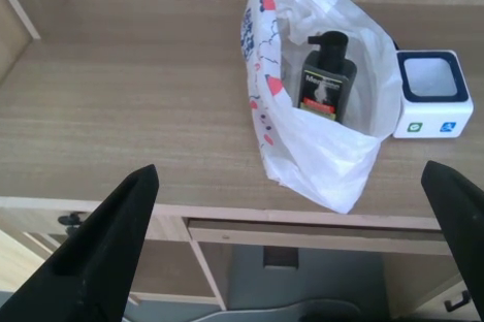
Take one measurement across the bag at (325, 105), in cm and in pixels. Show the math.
Real span: about 18.9 cm
Opposite edges: (250, 105), (399, 105)
Span in the image = 399 - 250 = 149 px
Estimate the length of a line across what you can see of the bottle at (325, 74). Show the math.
Real span: about 5.9 cm
Opposite edges: (302, 70), (353, 79)
Span in the image = sqrt((353 - 302)^2 + (79 - 70)^2) = 52 px
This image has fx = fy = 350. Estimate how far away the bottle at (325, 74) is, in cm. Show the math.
Distance from the camera = focal length * real span / span in the image = 350 * 5.9 / 52 = 39.7 cm
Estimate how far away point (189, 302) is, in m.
1.005
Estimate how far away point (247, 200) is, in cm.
40.7
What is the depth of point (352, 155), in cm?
32.2
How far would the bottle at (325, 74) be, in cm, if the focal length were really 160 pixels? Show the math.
Distance from the camera = focal length * real span / span in the image = 160 * 5.9 / 52 = 18.2 cm
